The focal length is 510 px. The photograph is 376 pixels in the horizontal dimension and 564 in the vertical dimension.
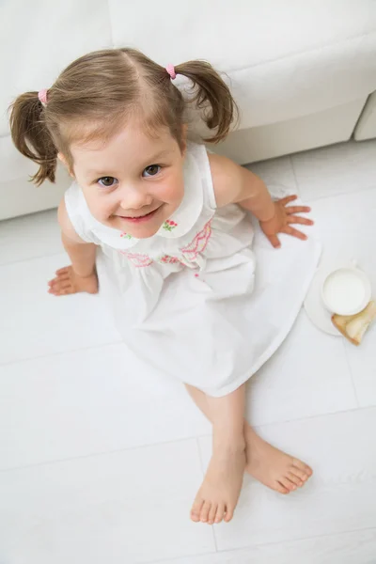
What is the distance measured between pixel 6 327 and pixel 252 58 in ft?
2.77

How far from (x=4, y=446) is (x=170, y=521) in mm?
420

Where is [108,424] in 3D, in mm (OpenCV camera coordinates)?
(-180, 323, 1166)

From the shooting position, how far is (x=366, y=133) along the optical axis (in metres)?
1.12

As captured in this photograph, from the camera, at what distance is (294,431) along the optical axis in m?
1.10

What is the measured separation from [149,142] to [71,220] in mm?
299

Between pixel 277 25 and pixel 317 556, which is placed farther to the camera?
pixel 317 556

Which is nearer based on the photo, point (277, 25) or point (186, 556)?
point (277, 25)

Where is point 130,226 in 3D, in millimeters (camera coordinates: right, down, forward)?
(-86, -83, 762)

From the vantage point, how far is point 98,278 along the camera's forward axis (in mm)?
1188

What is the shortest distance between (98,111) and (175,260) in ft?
1.27

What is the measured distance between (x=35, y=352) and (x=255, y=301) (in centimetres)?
54

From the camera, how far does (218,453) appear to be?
3.43ft

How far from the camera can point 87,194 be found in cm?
73

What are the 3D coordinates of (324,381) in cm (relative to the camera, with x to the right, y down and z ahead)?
(30, 21, 111)

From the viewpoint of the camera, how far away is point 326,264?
114 centimetres

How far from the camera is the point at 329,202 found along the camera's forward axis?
119cm

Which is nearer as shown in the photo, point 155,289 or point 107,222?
point 107,222

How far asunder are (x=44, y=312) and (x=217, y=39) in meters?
0.75

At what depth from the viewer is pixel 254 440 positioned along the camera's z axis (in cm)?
107

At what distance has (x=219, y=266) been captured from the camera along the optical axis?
105 centimetres
